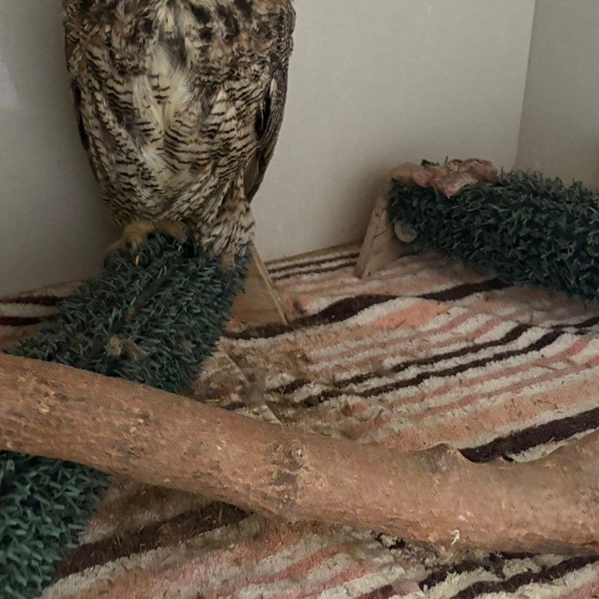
Q1. What depth does the camera see the wooden block at (x=379, y=242) at in centimetres? Return JSON.
A1. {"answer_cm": 121.0}

Q2. The spot at (x=269, y=20) vs the spot at (x=5, y=534): is the first one nearer the camera? Return JSON.
A2. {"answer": false}

Q3. How far into the scene is the great horned owl at (x=184, y=34), counting from the camera in centimetres? Return JSON.
A3. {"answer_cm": 88.3}

Q4. Estimate how far from the lens the spot at (x=26, y=290) is. Measure in centimetres. Return JSON.
A4. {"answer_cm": 110.1}

